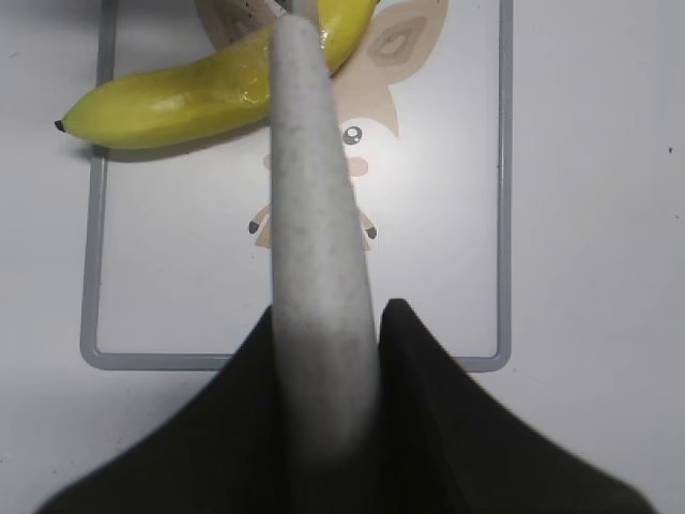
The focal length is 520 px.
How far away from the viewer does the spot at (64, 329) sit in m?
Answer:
0.270 m
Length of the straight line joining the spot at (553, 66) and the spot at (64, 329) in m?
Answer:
0.298 m
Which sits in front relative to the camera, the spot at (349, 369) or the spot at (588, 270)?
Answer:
the spot at (349, 369)
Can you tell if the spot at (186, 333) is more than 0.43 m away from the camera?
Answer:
no
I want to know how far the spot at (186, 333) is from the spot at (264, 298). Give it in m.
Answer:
0.043 m
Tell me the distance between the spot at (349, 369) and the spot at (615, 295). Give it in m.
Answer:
0.257 m
